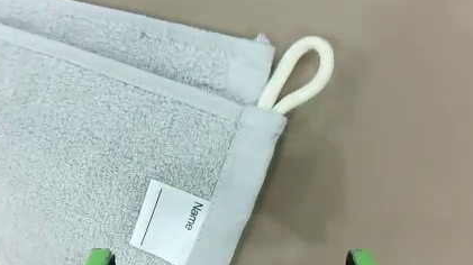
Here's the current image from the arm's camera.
How far should the jaws open to grab the white label? Answer: Around 1.1 in, I'd say.
